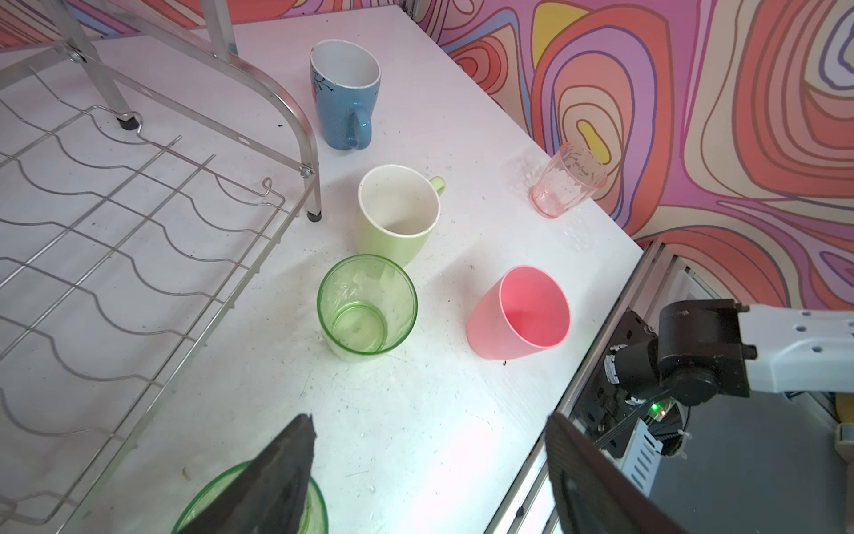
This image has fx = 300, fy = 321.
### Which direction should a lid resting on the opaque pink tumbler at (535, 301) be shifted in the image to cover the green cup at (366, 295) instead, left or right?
Left.

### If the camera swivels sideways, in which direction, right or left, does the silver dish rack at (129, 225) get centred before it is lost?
Left.

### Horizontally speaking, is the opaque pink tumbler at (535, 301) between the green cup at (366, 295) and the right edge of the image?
Yes.

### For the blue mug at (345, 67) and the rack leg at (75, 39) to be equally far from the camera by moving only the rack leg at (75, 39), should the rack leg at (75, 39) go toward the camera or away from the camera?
Away from the camera.

